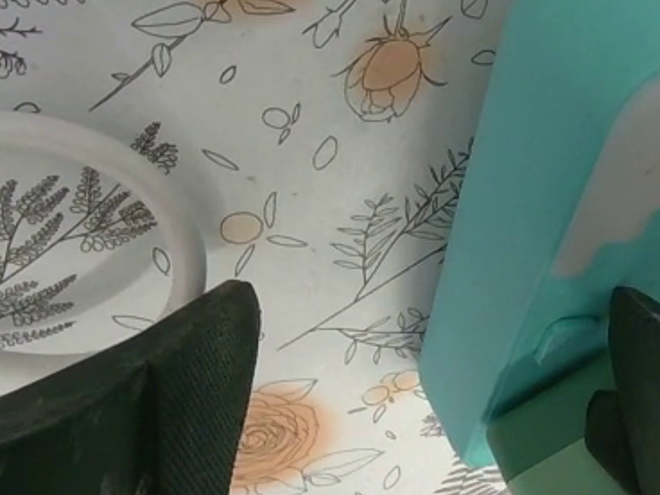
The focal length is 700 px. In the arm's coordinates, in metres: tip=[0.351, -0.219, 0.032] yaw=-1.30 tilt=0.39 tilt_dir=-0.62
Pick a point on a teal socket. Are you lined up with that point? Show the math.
Teal socket: pixel (646, 192)
Going straight down, the gripper lands at: (396, 224)
Error right in the image ≈ 0.031 m
Error up in the image ≈ 0.036 m
Image right, in the arm's axes = (cos(yaw), sin(yaw)) = (cos(-1.30), sin(-1.30)) = (0.267, -0.964)
Image up, in the arm's axes = (-sin(yaw), cos(yaw)) = (0.964, 0.267)
Move = error right × image right + error up × image up = 0.031 × (0.267, -0.964) + 0.036 × (0.964, 0.267) = (0.043, -0.020) m
New position = tip + move = (0.351, -0.219) + (0.043, -0.020) = (0.394, -0.239) m
Length of the move = √(0.043² + (-0.020)²) = 0.047 m
Lined up (within 0.02 m)? 0.047 ≥ 0.02, so no
